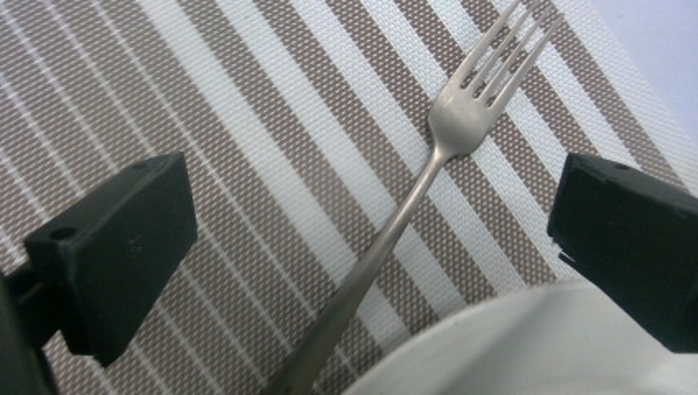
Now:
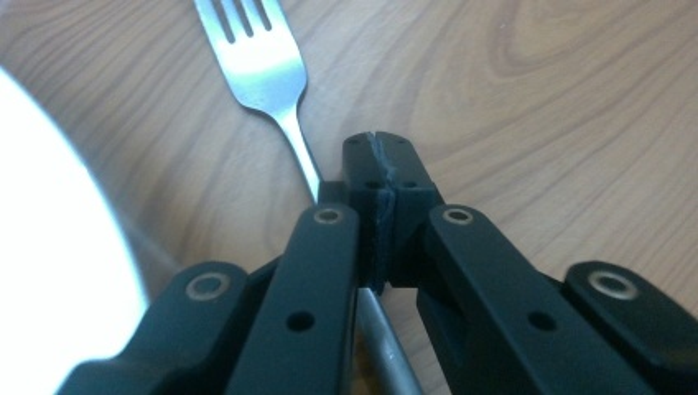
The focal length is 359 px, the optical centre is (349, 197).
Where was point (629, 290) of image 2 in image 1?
on the gripper
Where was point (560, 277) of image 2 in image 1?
out of view
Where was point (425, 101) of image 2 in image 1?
out of view
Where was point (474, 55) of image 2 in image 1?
out of view
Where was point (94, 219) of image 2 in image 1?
out of view
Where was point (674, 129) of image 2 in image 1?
out of view
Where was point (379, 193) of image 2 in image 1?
moved
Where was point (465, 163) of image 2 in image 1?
out of view
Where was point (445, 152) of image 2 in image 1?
out of view
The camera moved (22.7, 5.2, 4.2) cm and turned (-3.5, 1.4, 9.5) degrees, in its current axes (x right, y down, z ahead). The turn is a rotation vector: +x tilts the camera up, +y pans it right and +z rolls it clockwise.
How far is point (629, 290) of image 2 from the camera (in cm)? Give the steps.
Match in image 1: it moves with the camera, so can't triangulate
Depth by eye ≈ 6.1 cm
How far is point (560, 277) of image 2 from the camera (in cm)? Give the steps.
Match in image 1: out of view, so can't triangulate
Depth by eye ≈ 11.8 cm
